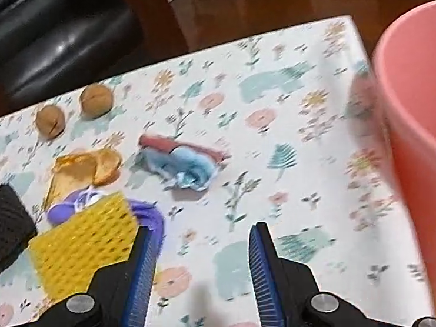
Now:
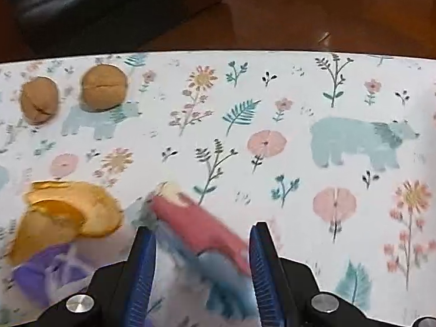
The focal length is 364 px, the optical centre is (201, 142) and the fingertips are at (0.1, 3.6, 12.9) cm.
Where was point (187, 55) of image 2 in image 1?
[151, 68]
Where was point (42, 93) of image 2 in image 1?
[52, 114]
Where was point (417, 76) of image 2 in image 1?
[309, 33]
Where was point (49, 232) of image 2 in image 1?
[72, 185]
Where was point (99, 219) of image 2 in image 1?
[106, 164]
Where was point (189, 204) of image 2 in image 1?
[165, 137]
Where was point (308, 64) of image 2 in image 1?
[233, 48]
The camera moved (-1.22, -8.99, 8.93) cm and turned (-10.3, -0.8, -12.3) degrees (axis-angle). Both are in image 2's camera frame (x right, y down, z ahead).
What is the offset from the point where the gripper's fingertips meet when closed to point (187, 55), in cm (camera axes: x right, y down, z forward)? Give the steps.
In image 1: (151, 68)
Lens distortion: small
Without the rotation = (151, 68) rotated by (10.3, 0.8, 12.3) degrees = (179, -12)
Disparity in y = -12 - 55 = -67 px
Pixels from centre = -12 - 142 = -154 px
Depth = (focal length × move down - pixels from centre × move ahead) / disparity = (364 × (-8.99) - (-154) × 8.93) / (-67) = (-3272.36 - (-1375.22)) / (-67) = -1897.14 / (-67) = 28.3 cm
Right of the camera ≈ -1.1 cm
Down from the camera ≈ -6.9 cm
Offset = (right, down, depth) - fingertips = (-1.1, -6.9, 28.3) - (0.1, 3.6, 12.9) = (-1.2, -10.5, 15.4) cm
Between the fingers? no
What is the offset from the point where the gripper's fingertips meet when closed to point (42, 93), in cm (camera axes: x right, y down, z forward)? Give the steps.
In image 1: (52, 114)
Lens distortion: large, but it mostly cancels out here
Without the rotation = (52, 114) rotated by (10.3, 0.8, 12.3) degrees = (69, 15)
Disparity in y = 15 - 93 = -78 px
Pixels from centre = 15 - 142 = -127 px
Depth = (focal length × move down - pixels from centre × move ahead) / disparity = (364 × (-8.99) - (-127) × 8.93) / (-78) = (-3272.36 - (-1134.11)) / (-78) = -2138.25 / (-78) = 27.4 cm
Right of the camera ≈ -13.0 cm
Down from the camera ≈ -4.0 cm
Offset = (right, down, depth) - fingertips = (-13.0, -4.0, 27.4) - (0.1, 3.6, 12.9) = (-13.1, -7.6, 14.5) cm
Between the fingers? no
